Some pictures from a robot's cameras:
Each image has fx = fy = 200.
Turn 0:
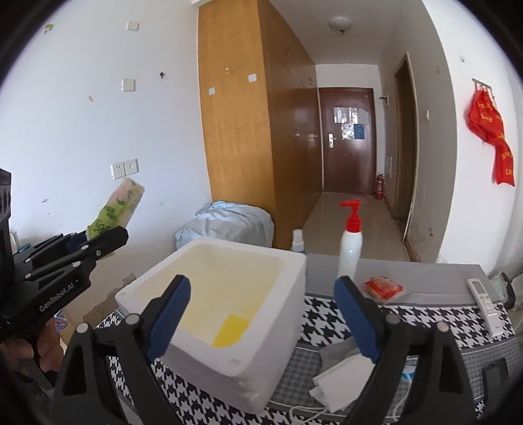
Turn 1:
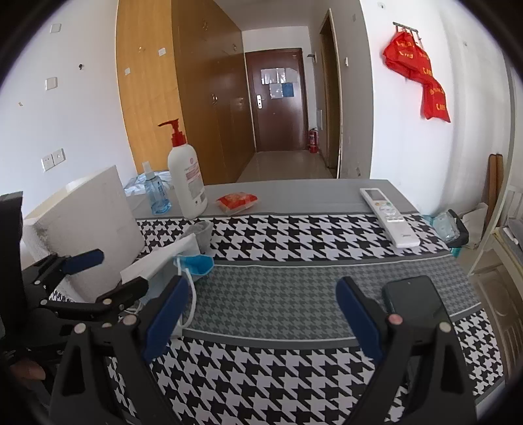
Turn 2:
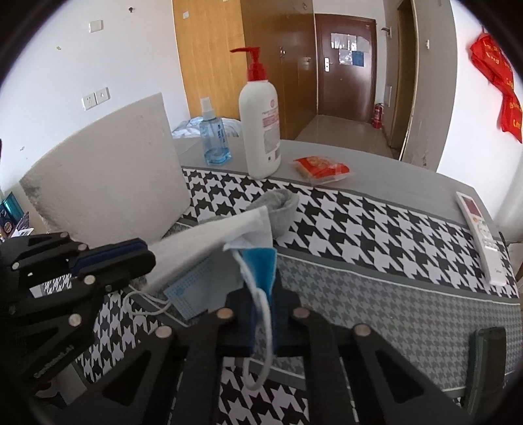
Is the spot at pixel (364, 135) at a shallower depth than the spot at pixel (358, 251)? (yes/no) no
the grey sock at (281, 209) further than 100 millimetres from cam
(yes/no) yes
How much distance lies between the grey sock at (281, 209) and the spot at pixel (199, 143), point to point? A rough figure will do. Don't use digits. three hundred sixty-three millimetres
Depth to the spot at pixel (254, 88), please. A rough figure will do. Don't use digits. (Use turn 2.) two hundred fourteen millimetres
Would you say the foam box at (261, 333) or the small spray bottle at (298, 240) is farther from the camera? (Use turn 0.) the small spray bottle
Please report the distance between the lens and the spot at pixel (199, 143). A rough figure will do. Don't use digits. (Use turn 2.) four hundred fifty-one millimetres
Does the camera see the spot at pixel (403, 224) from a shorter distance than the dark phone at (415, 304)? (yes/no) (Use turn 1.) no
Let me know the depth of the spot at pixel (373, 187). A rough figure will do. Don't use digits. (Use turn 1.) four hundred twenty-six millimetres
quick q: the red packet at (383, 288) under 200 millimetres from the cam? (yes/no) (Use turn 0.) no
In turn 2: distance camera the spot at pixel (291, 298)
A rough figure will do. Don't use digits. ninety-one millimetres
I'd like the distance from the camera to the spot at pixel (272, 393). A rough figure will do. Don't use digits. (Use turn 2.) one hundred five millimetres
